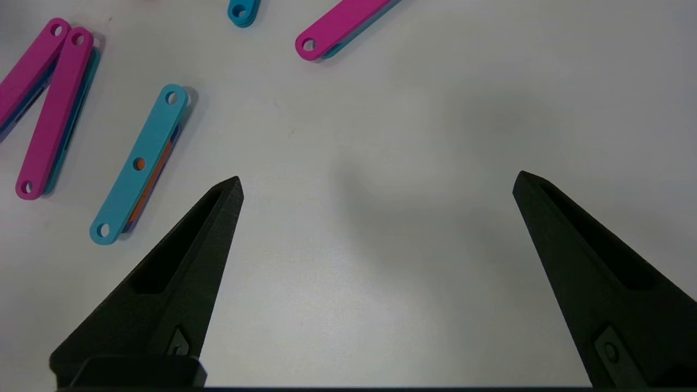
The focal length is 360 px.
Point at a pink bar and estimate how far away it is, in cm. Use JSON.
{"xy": [76, 52], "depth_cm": 25.2}
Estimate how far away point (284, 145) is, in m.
0.237
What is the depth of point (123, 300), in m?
0.074
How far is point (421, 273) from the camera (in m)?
0.216
